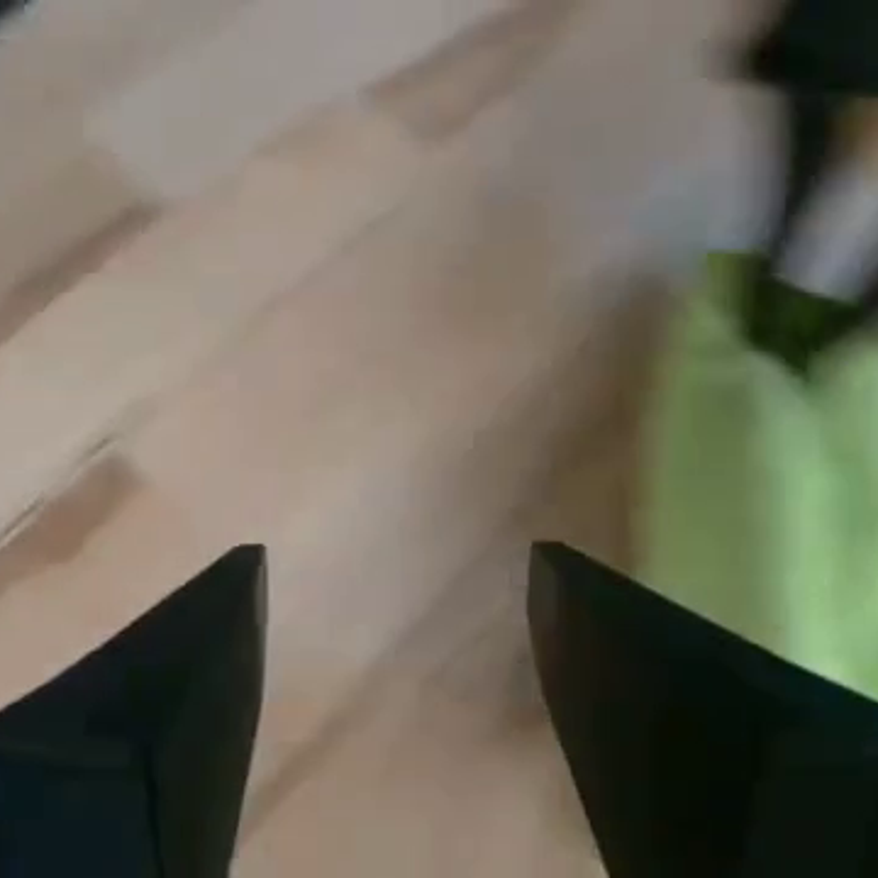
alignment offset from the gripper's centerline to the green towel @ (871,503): 123 mm to the right, 26 mm down.
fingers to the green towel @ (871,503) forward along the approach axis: 80 mm.
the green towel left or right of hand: Right.
